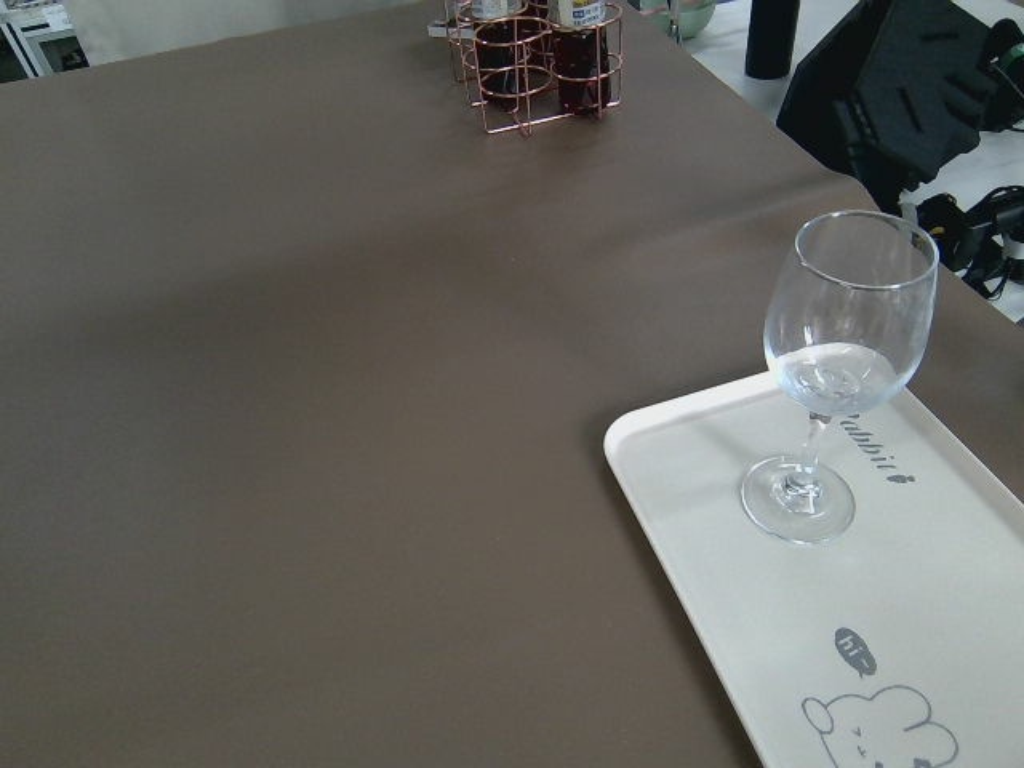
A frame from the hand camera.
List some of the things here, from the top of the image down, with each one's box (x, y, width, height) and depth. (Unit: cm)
- dark bottle: [746, 0, 54, 80], 112.1 cm
- dark bottle: [549, 0, 62, 114], 89.6 cm
- copper wire basket: [446, 0, 176, 136], 93.4 cm
- clear wine glass: [741, 211, 198, 333], 34.5 cm
- white tray: [605, 373, 419, 395], 41.2 cm

